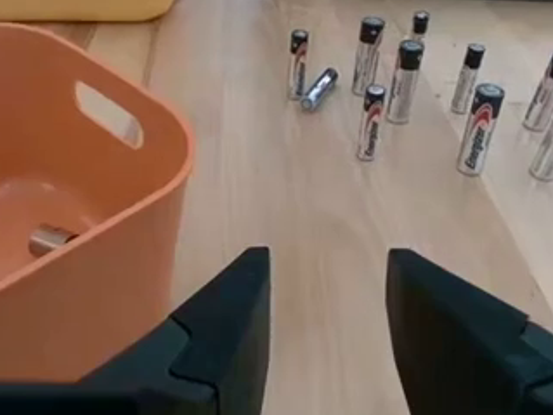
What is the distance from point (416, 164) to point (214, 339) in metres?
0.260

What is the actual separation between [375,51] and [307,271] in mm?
163

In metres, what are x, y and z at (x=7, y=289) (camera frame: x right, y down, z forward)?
(-0.063, 0.019, 0.134)

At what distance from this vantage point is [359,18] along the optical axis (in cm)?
45.4

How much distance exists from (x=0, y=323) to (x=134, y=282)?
0.045 meters

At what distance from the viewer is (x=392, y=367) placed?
216 mm

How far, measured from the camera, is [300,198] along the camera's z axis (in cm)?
28.4

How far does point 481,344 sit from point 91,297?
0.123 m

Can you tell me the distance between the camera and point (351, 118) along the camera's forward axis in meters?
0.341

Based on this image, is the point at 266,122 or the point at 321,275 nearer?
the point at 321,275

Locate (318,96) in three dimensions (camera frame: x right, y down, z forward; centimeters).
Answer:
(2.6, -6.9, 34.6)

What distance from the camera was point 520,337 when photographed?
71 millimetres

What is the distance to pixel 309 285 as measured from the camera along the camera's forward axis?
0.243 m

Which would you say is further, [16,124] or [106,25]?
[106,25]

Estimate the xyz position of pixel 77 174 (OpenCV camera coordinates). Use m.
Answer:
(-0.091, -0.015, 0.258)

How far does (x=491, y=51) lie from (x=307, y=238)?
25.6 centimetres

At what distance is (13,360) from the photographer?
0.153 m

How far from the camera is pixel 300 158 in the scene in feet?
1.011

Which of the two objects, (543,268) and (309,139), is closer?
(543,268)

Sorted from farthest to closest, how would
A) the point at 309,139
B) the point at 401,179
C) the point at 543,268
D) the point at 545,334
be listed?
1. the point at 309,139
2. the point at 401,179
3. the point at 543,268
4. the point at 545,334

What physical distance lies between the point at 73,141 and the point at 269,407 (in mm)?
139

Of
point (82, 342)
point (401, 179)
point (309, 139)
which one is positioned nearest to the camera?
point (82, 342)

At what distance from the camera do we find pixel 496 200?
292 mm
